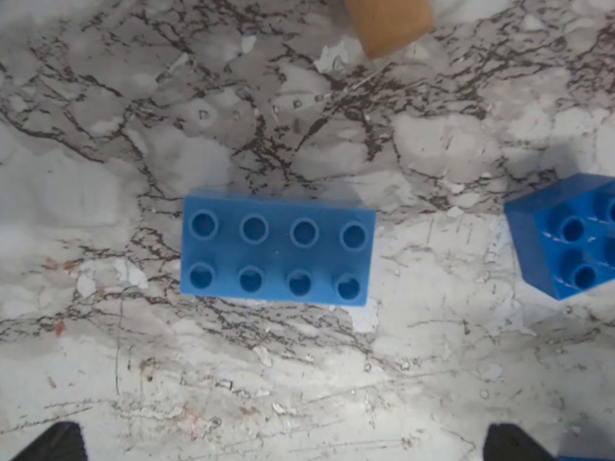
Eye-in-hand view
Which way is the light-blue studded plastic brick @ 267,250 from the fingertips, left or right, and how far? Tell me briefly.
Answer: Approximately 4 mm left.
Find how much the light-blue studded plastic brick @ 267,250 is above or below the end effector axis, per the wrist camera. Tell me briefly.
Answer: 13 mm up relative to the gripper axis.
